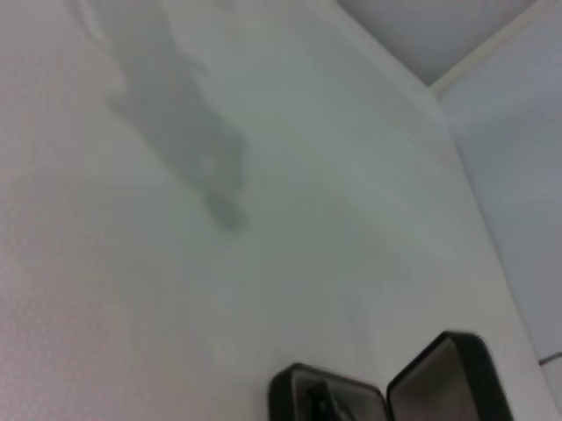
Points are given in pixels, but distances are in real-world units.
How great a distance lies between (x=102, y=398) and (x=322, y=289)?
14.3 centimetres

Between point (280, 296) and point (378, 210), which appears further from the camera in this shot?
point (378, 210)

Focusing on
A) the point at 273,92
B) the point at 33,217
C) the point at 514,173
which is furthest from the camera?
the point at 514,173

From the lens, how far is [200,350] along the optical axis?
21.1cm

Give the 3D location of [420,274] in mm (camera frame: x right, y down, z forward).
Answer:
(98, 46, 390)

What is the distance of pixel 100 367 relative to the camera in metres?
0.178

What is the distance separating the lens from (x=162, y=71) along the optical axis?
288 millimetres

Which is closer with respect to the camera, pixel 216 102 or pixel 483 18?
pixel 216 102

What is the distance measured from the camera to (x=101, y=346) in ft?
0.598

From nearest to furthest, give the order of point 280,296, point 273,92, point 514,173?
point 280,296 → point 273,92 → point 514,173

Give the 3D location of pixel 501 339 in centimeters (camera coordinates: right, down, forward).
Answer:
(17.4, 10.4, 43.4)

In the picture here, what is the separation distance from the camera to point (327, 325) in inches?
10.95

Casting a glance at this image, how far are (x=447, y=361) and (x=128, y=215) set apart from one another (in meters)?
0.144

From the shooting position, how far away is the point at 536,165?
1.759ft

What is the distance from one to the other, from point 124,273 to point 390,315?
0.596ft

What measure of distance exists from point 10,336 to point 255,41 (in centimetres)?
28.7

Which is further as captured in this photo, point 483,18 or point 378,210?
point 483,18

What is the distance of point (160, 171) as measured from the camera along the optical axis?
24.6 centimetres

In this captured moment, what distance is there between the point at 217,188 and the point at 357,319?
109 mm

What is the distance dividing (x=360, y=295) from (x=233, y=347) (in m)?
0.114

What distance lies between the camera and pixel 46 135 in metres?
0.211

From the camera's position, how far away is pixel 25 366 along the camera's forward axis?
16.2 centimetres

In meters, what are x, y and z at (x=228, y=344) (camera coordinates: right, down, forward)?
(-0.024, 0.056, 0.223)
